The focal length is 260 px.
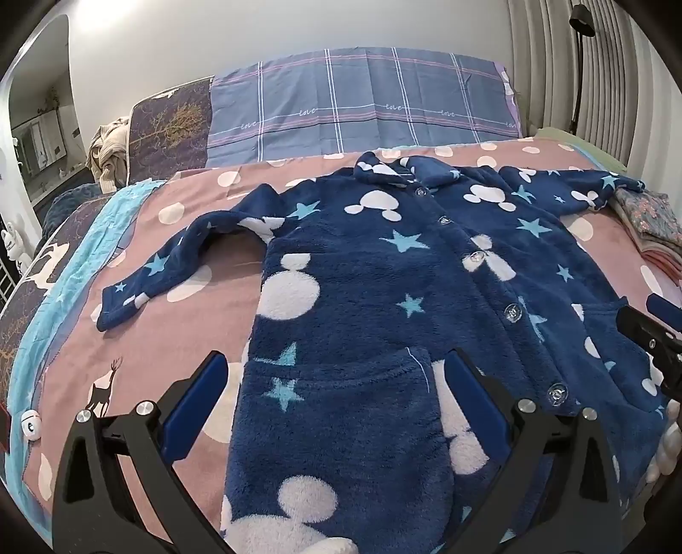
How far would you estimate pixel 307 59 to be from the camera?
848 millimetres

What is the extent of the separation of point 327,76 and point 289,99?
0.194 m

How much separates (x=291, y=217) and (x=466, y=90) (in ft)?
3.778

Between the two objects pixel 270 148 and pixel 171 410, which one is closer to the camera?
pixel 171 410

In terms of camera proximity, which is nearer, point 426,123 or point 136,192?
point 136,192

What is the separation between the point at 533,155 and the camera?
60.6cm

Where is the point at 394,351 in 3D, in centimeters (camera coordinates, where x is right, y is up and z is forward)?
(4.1, -5.3, 18.0)

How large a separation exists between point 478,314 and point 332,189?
297mm

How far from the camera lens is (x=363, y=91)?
878 millimetres

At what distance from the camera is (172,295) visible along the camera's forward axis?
0.939 feet

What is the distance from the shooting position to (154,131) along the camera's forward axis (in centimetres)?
85.5

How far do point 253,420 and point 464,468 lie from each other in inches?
5.15

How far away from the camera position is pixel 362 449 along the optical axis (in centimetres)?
12.3

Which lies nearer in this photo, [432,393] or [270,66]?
[432,393]

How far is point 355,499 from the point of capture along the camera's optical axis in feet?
0.324

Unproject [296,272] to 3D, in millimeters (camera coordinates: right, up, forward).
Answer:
(-40, 4, 250)

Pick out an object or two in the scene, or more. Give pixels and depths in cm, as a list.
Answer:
- pink dotted blanket (179, 324): 24.6 cm

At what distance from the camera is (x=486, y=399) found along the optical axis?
0.070m
